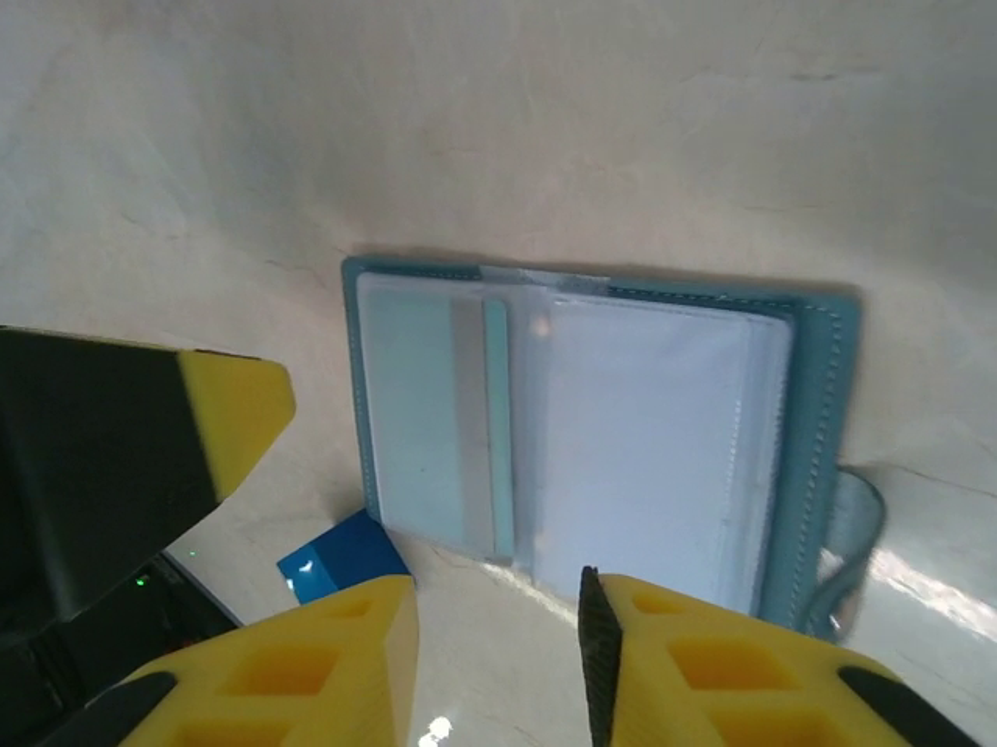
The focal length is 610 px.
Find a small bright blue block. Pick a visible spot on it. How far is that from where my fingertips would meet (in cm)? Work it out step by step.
Where the fingertips would meet: pixel (501, 606), depth ≈ 9.3 cm
Small bright blue block: pixel (354, 553), depth ≈ 23.9 cm
Ahead = object depth - fingertip depth = 23.9 - 9.3 = 14.6 cm
Right of the fingertips ≈ -5.5 cm
Down from the fingertips ≈ 3.5 cm
Total distance = sqrt(ahead^2 + right^2 + down^2) = sqrt(14.6^2 + (-5.5)^2 + 3.5^2) = 16.0 cm
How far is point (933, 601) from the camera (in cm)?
14.1
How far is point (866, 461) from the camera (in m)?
0.141
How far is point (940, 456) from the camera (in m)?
0.132
